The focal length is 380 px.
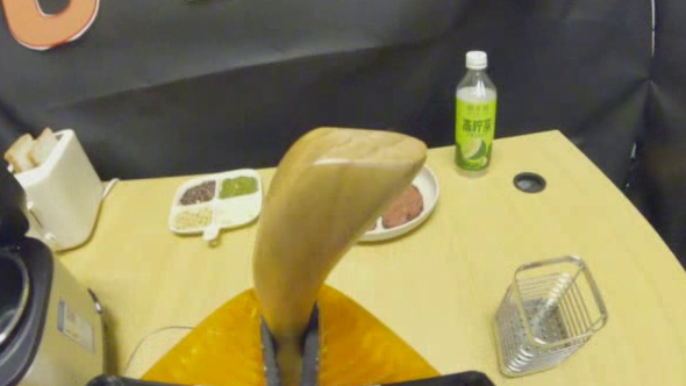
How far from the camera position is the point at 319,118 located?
734 mm

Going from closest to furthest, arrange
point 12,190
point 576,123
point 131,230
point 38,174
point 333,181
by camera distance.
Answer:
point 333,181, point 12,190, point 38,174, point 131,230, point 576,123

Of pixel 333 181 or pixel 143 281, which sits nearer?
pixel 333 181

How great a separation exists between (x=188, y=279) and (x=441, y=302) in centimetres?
32.4

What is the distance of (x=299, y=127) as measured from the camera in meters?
0.74

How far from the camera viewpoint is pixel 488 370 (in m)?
0.32

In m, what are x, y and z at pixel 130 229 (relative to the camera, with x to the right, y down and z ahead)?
(-0.356, 0.083, 0.566)

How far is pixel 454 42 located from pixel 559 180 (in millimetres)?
361

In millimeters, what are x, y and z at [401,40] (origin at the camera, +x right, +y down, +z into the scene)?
(120, -321, 651)

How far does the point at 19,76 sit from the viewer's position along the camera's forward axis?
55.1 centimetres

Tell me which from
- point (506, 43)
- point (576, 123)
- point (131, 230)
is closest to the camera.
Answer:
point (131, 230)

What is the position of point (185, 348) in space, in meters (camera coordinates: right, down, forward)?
(-0.043, 0.054, 0.095)

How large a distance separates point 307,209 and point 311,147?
0.053 feet

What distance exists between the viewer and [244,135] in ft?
2.43

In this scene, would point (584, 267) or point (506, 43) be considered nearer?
point (584, 267)

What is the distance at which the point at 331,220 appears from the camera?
0.288 feet

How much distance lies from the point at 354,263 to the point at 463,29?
1.762ft

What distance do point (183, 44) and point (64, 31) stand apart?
0.890ft

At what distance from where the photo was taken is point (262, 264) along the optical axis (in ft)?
0.33

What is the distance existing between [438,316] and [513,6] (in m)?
0.66

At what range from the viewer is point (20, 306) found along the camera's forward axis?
0.22 metres

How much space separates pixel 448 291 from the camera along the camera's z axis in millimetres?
418

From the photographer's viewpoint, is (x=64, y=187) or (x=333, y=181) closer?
(x=333, y=181)
